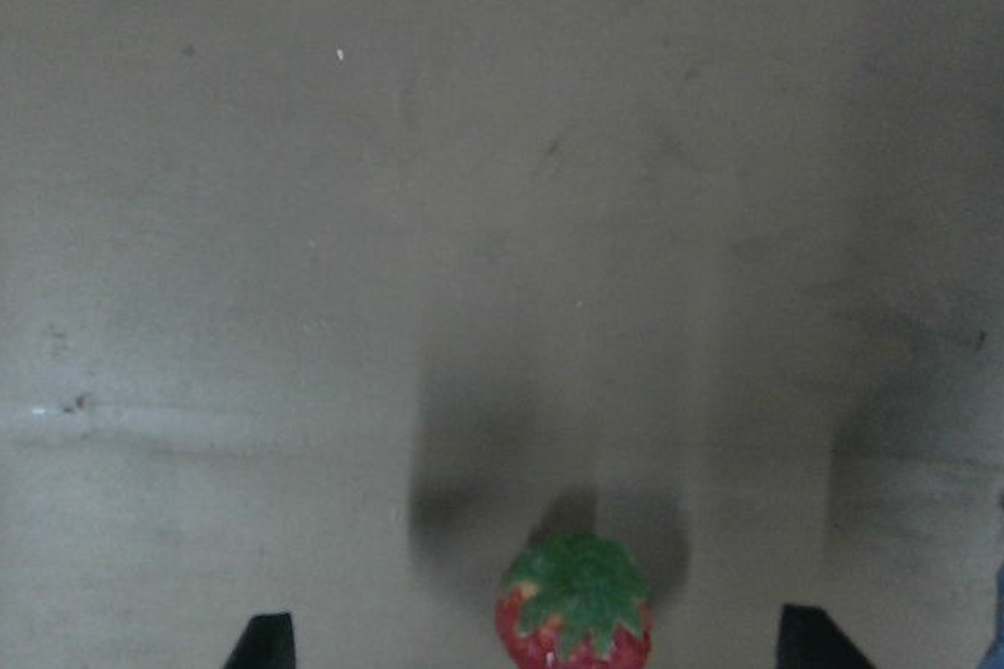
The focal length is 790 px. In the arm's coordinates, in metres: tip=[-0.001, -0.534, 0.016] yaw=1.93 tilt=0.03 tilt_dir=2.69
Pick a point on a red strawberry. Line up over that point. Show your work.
Red strawberry: pixel (574, 616)
Spot straight below the gripper: (532, 630)
Gap right in the picture ≈ 0.007 m
Gap up in the picture ≈ 0.008 m
Picture right, in the arm's axes = (cos(yaw), sin(yaw)) = (cos(1.93), sin(1.93)) = (-0.352, 0.936)
Picture up, in the arm's axes = (-sin(yaw), cos(yaw)) = (-0.936, -0.352)
Move = gap right · picture right + gap up · picture up = 0.007 · (-0.352, 0.936) + 0.008 · (-0.936, -0.352) = (-0.010, 0.004) m
New position = tip + move = (-0.001, -0.534) + (-0.010, 0.004) = (-0.011, -0.530) m
Length of the move = √((-0.010)² + 0.004²) = 0.011 m
Already lined up (within 0.02 m)? 0.011 < 0.02, so yes
